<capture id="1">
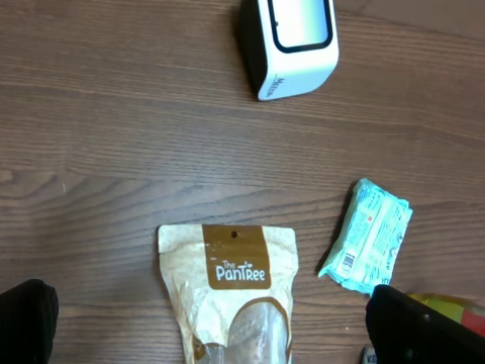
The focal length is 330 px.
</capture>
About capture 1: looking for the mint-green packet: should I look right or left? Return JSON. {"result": "right"}
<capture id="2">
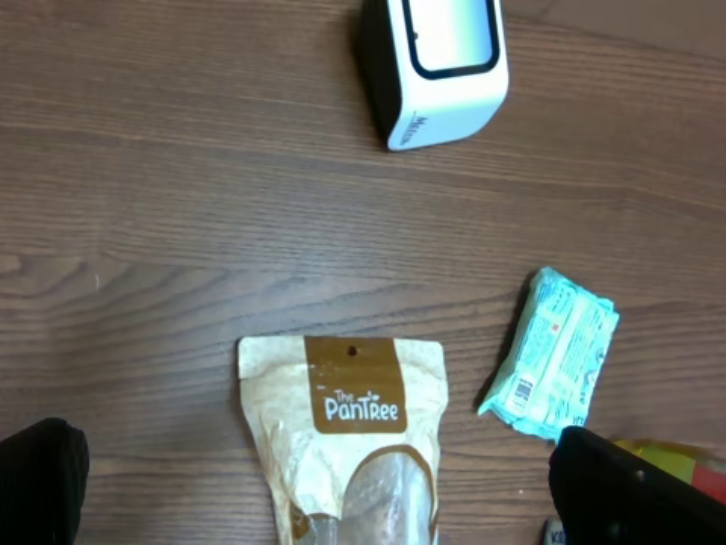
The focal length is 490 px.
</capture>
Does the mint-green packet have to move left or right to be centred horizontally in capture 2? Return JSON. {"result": "left"}
